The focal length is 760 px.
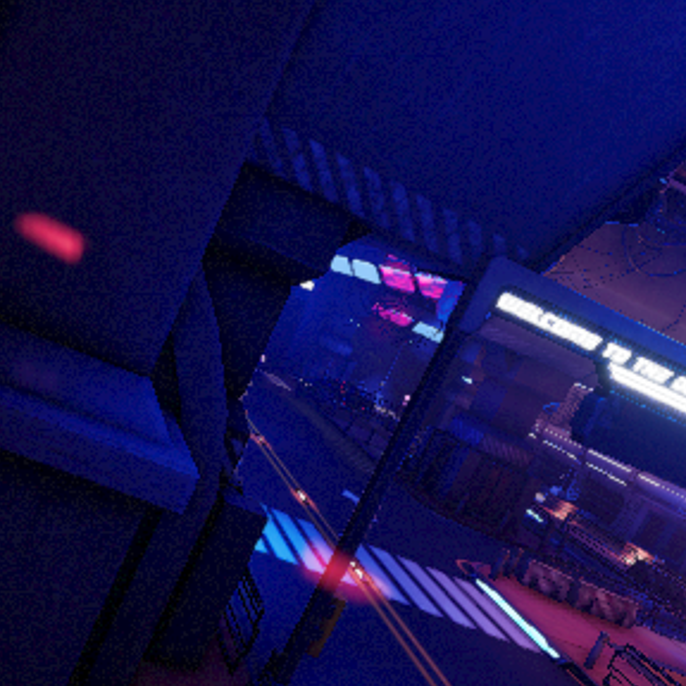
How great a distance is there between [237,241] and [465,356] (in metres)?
57.2

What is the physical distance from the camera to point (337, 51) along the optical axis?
9270mm

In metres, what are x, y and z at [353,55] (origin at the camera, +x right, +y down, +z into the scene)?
(0.02, -3.32, 9.32)

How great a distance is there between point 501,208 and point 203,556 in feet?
21.0

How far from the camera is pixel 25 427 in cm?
645

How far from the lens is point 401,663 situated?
16190 mm

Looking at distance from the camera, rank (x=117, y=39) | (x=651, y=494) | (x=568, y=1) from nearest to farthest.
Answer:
(x=117, y=39) < (x=568, y=1) < (x=651, y=494)

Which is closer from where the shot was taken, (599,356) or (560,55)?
(560,55)

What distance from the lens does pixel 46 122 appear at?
672cm

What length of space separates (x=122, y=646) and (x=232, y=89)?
6957mm

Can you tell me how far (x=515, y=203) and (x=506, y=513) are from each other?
2621 cm

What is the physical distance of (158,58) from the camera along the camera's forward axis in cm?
697

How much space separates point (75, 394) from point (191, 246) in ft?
6.03

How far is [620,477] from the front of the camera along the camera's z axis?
173ft

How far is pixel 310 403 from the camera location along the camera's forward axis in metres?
49.2

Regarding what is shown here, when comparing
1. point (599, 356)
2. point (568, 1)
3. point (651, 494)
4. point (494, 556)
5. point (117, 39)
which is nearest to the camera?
point (117, 39)

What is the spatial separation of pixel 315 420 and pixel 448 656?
1030 inches

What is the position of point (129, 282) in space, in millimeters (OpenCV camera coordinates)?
(-2111, -590, 7236)

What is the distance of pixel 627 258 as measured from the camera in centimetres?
2949

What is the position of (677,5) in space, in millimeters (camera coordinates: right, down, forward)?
(3244, -3400, 8913)

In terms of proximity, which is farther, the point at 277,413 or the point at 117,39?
the point at 277,413

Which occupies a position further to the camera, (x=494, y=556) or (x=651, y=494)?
(x=651, y=494)

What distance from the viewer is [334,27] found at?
9.05m
